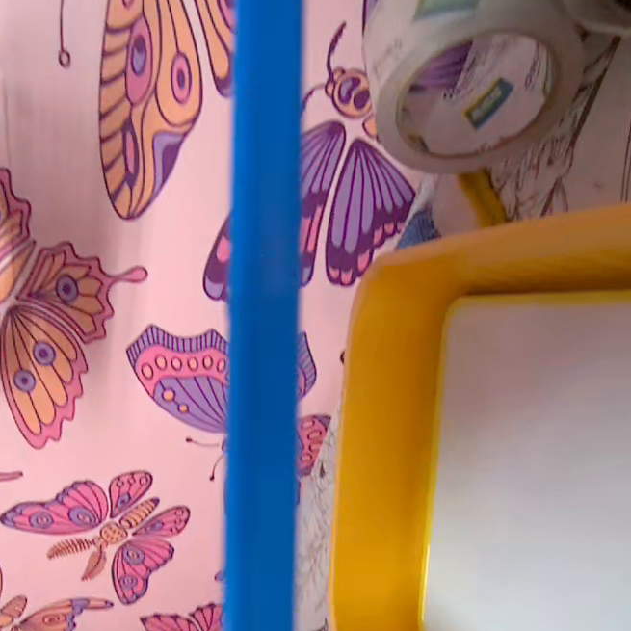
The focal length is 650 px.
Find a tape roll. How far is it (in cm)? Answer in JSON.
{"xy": [488, 90], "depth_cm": 37.7}
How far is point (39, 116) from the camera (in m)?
0.445
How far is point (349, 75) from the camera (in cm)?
45.2
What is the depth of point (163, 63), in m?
0.432
